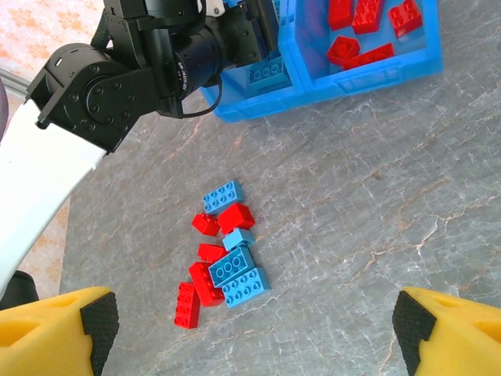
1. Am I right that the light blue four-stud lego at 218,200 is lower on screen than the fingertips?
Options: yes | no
no
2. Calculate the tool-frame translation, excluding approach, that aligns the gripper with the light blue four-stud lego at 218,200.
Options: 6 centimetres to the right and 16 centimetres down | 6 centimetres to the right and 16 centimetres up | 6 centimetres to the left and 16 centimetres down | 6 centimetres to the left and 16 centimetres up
6 centimetres to the left and 16 centimetres down
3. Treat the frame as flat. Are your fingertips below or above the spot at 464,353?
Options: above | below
above
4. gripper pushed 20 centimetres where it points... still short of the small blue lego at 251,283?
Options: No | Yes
Yes
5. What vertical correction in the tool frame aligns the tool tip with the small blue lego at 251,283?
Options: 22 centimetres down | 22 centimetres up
22 centimetres down
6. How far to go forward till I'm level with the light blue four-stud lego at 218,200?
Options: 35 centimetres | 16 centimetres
35 centimetres
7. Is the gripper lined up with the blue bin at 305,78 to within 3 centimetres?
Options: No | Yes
No
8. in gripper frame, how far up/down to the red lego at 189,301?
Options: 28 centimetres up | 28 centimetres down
28 centimetres down
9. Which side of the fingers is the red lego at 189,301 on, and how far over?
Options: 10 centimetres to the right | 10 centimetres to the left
10 centimetres to the left
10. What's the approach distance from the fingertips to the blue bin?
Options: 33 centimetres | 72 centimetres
33 centimetres
